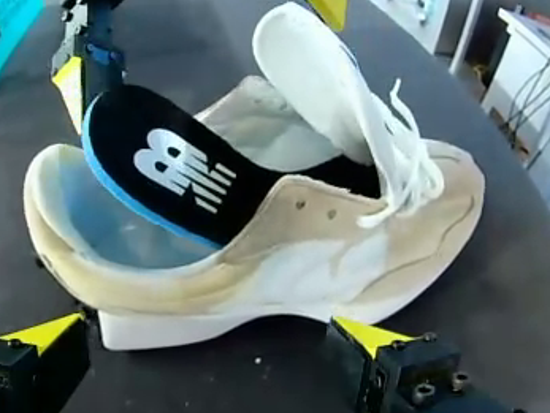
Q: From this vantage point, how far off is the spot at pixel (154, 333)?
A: 6.8 inches
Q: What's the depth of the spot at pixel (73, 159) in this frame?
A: 4.7 inches
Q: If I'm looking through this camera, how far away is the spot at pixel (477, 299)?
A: 8.7 inches
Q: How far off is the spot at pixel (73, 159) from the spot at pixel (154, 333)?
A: 4.2 inches
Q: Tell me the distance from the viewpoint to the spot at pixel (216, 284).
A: 5.2 inches
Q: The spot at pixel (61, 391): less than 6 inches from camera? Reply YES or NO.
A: YES
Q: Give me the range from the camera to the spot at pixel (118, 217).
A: 5.2 inches
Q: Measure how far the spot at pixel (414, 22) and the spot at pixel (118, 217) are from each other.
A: 109.0 inches
